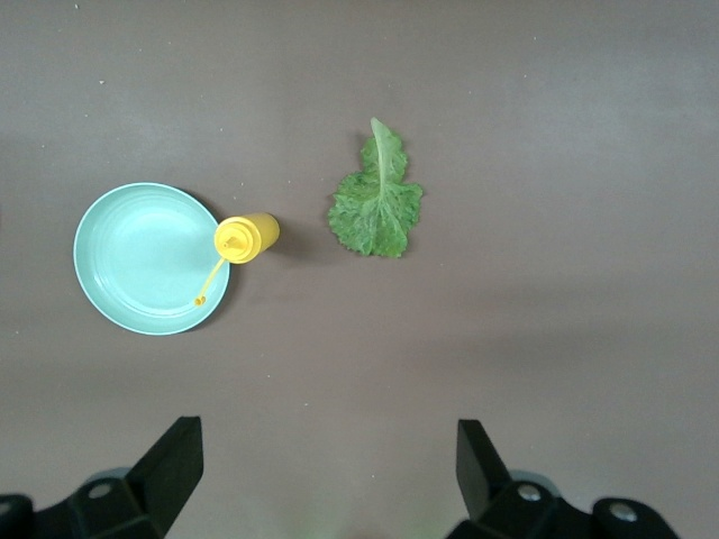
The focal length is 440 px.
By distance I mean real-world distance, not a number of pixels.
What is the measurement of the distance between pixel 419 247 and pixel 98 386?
49.3 centimetres

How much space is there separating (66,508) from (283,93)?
0.53m

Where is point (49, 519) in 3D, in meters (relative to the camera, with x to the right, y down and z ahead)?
(-0.074, 0.059, 0.102)

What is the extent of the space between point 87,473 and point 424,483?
50.0 cm

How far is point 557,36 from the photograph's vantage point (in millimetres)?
541

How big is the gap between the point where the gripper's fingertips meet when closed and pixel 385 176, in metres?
0.43

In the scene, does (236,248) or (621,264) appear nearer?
(236,248)

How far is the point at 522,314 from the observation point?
605 millimetres

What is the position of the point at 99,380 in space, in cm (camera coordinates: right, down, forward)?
(-37.3, 15.4, 61.1)

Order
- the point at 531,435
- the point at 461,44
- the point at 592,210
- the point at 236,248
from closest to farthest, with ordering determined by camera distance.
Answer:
the point at 236,248 → the point at 461,44 → the point at 592,210 → the point at 531,435

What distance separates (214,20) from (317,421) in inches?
21.56

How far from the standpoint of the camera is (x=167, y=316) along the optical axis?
58.3 cm

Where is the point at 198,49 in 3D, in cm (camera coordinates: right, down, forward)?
(-20.3, -27.5, 53.4)

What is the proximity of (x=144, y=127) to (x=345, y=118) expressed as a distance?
0.26 m

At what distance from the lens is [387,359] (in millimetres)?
613

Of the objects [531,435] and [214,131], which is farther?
[531,435]

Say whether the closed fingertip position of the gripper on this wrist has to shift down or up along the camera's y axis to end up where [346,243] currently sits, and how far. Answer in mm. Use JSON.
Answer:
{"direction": "up", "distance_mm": 97}

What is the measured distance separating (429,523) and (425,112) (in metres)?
0.60

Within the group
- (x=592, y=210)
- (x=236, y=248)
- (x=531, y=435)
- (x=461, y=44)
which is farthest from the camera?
(x=531, y=435)

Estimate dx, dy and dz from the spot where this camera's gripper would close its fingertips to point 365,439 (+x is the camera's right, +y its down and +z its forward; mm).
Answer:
(15, 187, 472)

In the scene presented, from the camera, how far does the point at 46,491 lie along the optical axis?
63.8cm

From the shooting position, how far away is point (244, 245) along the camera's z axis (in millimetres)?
428

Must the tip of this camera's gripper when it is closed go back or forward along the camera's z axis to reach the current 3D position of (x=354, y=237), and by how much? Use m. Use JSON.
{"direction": "forward", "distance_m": 0.411}

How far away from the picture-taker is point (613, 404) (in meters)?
0.63

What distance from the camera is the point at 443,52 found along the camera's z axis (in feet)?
1.78

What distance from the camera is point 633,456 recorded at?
0.65m

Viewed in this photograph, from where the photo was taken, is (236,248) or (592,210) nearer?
(236,248)
